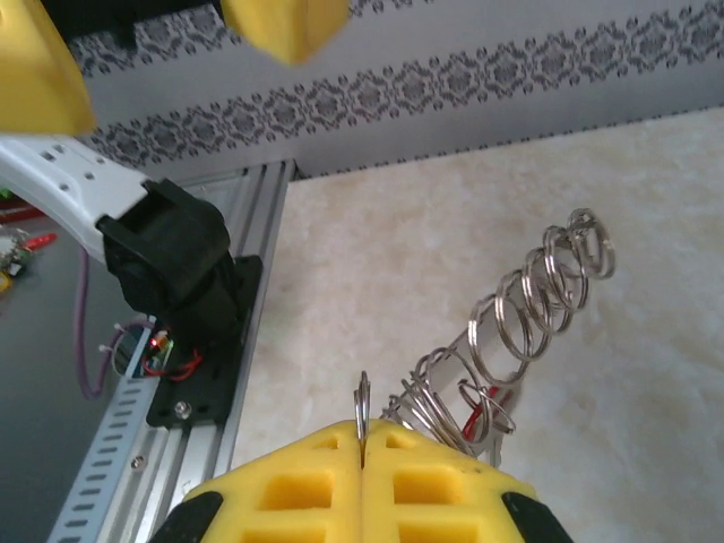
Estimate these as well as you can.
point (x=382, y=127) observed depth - 24.6 inches
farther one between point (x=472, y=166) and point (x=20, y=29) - Point (x=472, y=166)
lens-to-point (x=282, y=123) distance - 24.4 inches
